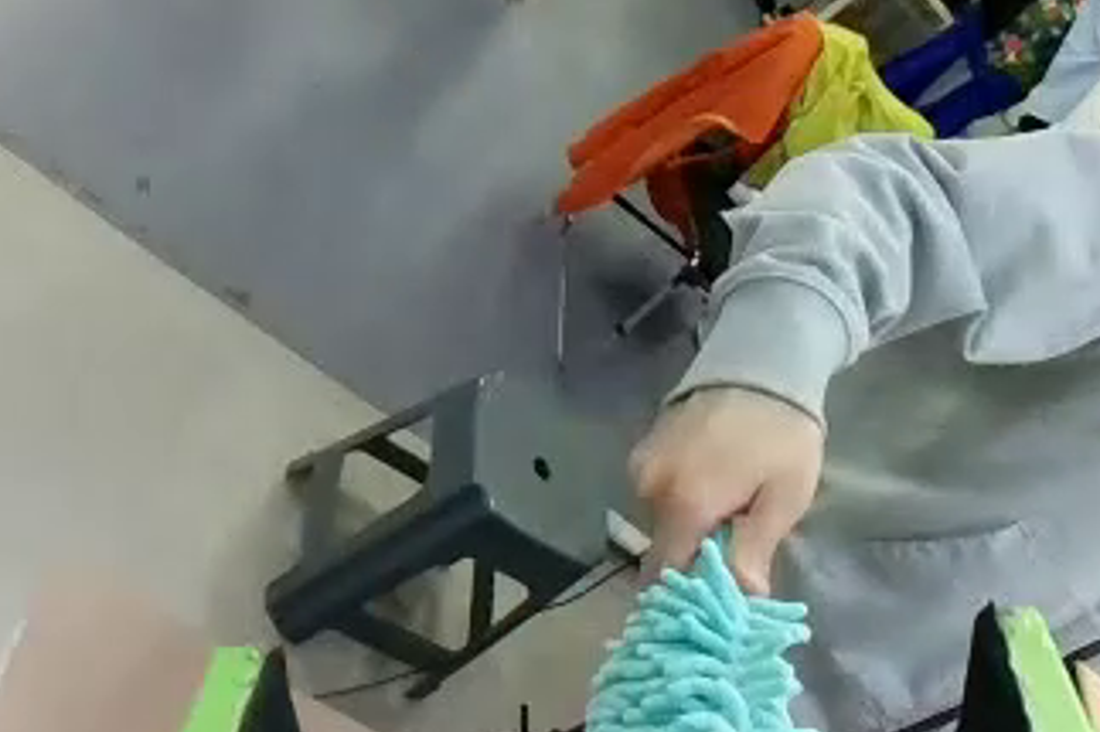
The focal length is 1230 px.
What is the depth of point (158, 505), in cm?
174.7
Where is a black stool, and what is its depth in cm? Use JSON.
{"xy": [512, 502], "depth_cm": 170.2}
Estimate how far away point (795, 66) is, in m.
2.620
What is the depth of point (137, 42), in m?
2.306
